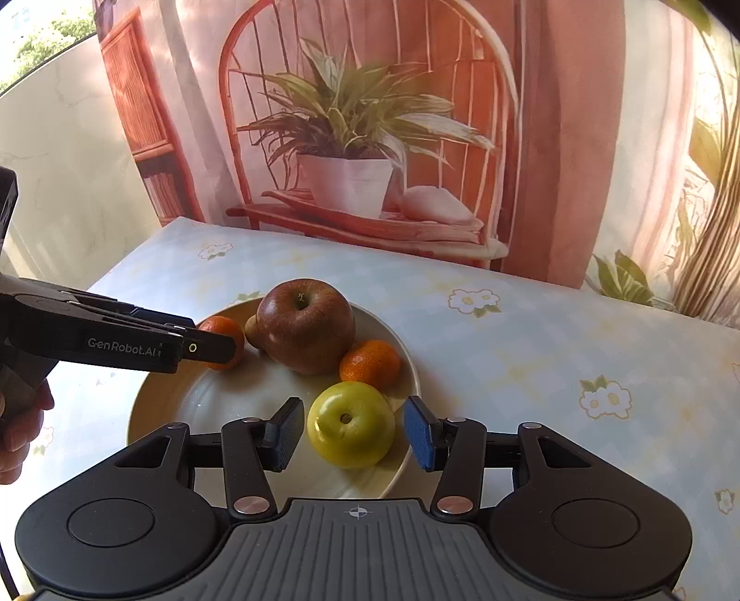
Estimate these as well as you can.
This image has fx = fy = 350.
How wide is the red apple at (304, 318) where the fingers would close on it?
6.4cm
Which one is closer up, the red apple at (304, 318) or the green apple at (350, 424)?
the green apple
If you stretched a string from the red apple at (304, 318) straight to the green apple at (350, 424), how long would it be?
7.3cm
